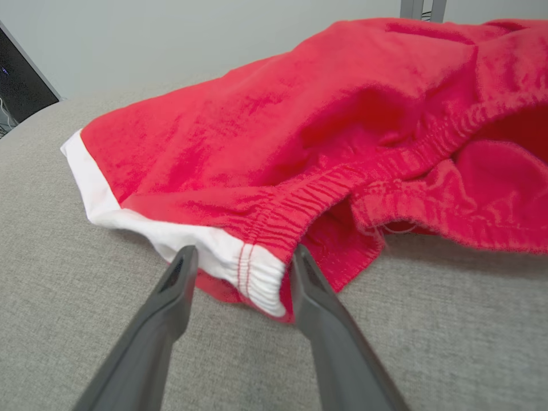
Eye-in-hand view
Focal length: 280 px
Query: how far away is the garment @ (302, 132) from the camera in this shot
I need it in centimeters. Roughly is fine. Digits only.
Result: 13
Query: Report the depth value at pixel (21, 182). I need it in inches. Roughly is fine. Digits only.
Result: 10
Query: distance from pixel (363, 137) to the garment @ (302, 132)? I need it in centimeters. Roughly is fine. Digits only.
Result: 3
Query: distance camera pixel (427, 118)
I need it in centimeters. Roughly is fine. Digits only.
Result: 14
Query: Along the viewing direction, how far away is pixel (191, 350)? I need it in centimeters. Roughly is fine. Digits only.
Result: 12
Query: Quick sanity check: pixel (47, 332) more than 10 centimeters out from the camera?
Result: yes
